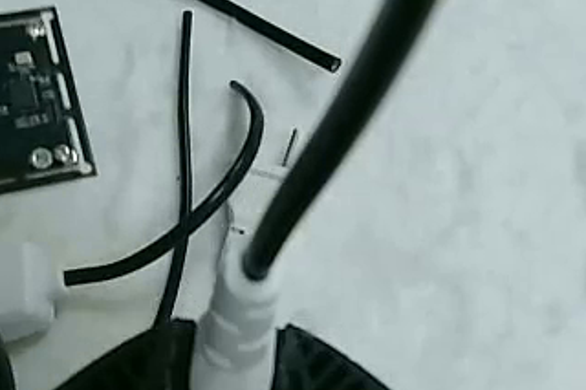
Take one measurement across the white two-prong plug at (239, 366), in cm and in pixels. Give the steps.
Actual size ≈ 1.3 cm
Endpoints: (191, 363), (273, 369)
Apparent size = √((273 − 191)² + (369 − 363)²) = 82 px
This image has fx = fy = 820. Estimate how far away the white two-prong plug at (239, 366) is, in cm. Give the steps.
Depth = focal length × actual size / apparent size = 820 × 1.3 / 82 = 13.0 cm
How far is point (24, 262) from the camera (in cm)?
27.0
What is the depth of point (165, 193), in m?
0.289
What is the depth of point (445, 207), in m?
0.269
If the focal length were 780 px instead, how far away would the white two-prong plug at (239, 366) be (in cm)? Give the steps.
Depth = focal length × actual size / apparent size = 780 × 1.3 / 82 = 12.4 cm
